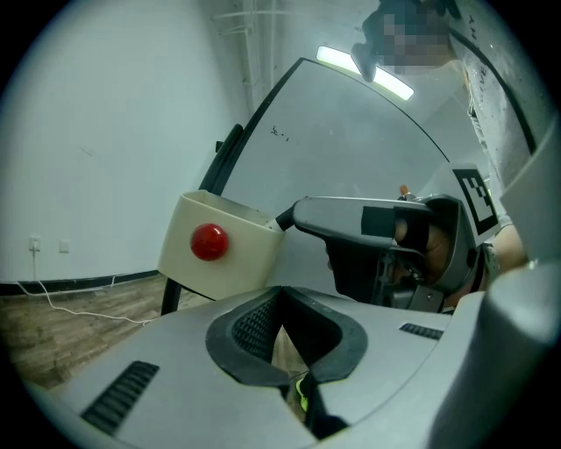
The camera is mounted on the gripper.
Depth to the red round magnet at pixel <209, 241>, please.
~9.1 cm
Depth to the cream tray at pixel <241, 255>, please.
~11.1 cm
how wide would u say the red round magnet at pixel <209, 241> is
~3.0 cm
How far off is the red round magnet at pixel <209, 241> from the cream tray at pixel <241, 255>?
~3.1 cm
